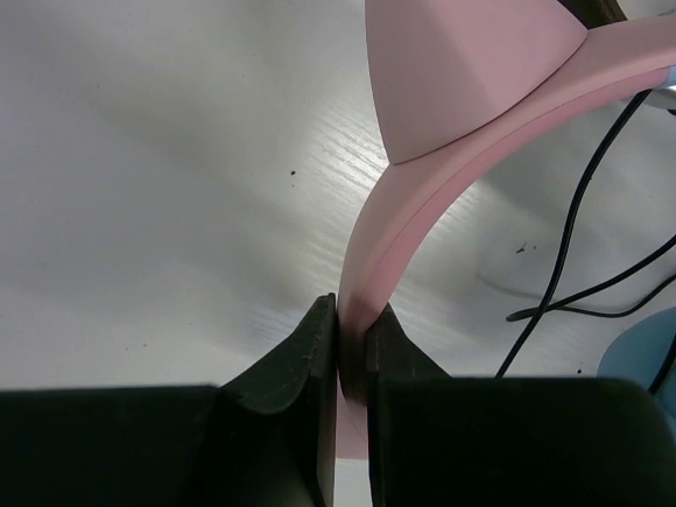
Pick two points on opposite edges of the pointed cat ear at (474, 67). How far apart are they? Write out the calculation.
Actual size ~ 4.2 cm
Opposite edges: (370, 67), (558, 67)
Size in the image = 558 - 370 = 188 px
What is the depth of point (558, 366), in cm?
27.9
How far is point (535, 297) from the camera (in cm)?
25.8
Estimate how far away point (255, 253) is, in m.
0.21
